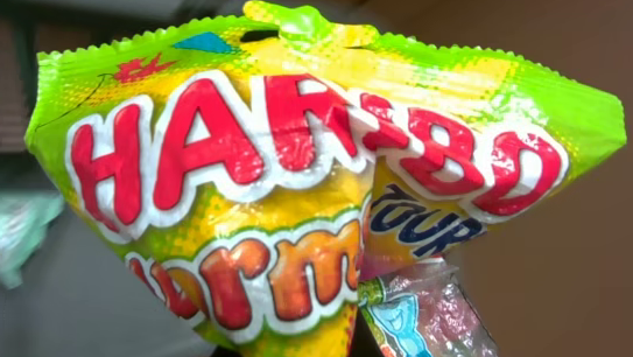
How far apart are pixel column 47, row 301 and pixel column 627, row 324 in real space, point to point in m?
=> 0.595 metres.
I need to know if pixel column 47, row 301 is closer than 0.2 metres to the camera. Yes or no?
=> No.
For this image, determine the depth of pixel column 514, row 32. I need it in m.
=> 0.480 metres.
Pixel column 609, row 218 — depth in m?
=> 0.426 metres.
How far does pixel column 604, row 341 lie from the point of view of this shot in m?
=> 0.444 metres.
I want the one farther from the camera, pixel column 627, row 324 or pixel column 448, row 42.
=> Pixel column 448, row 42.
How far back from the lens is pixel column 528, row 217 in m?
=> 0.494 metres.
